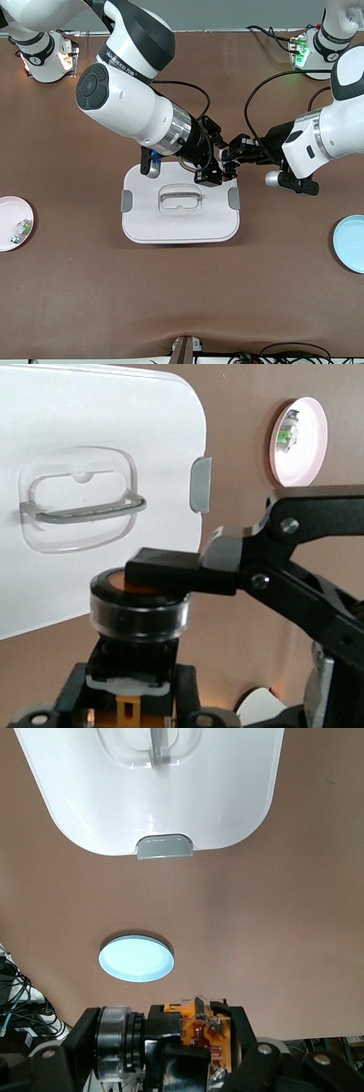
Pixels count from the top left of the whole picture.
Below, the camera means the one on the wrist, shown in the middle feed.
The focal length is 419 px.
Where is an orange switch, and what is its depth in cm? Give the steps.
Location: (137, 606)
Edges: (89, 601), (188, 611)
Apparent size = √((188 − 89)² + (611 − 601)²) = 100 px
True size ≈ 3.0 cm
Distance = focal length × true size / apparent size = 419 × 3.0 / 100 = 12.6 cm
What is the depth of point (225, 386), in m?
0.685
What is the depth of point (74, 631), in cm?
61.2
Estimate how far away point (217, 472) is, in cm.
72.3
